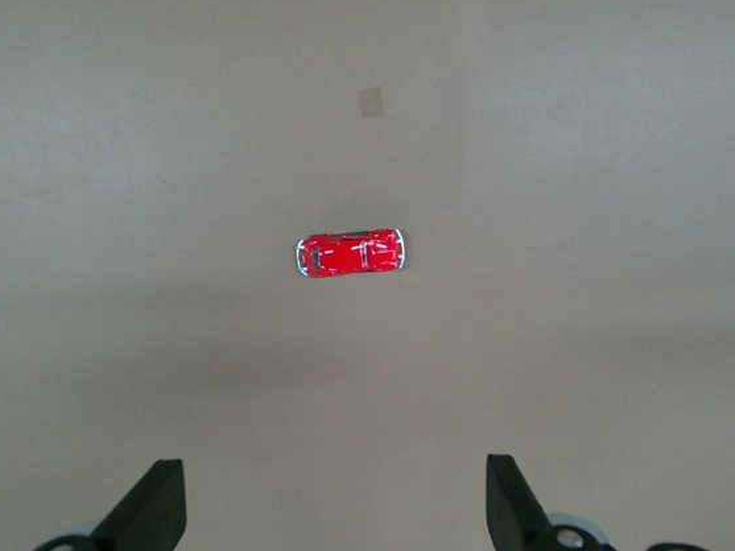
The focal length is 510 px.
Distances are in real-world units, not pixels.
<question>How far is pixel <577, 481> from pixel <65, 203>? No need to be exact.</question>
<answer>My estimate is 674 millimetres.</answer>
<question>Can you tell how far pixel <506, 348> is from the camera? No need to be exact.</question>
<answer>Somewhere near 580 millimetres.</answer>
<question>At what distance from the camera does pixel <65, 203> appear? No need to be exact.</question>
<answer>Somewhere near 570 millimetres.</answer>
<question>From this vantage point, how far off is pixel <73, 156>? No need to be exact.</question>
<answer>Pixel <73, 156> sits about 560 millimetres away.</answer>
<question>In the actual world, pixel <73, 156> is how far from pixel <432, 253>? No need to be exact.</question>
<answer>The distance is about 409 millimetres.</answer>
<question>Compute the depth of pixel <521, 194> in camera coordinates. No need to be exact.</question>
<answer>549 millimetres.</answer>
<question>Quick one: depth of pixel <577, 481>? No need to be exact.</question>
<answer>About 606 millimetres from the camera.</answer>
<question>distance pixel <506, 348> and pixel <521, 194>
No need to be exact.</question>
<answer>Somewhere around 174 millimetres.</answer>
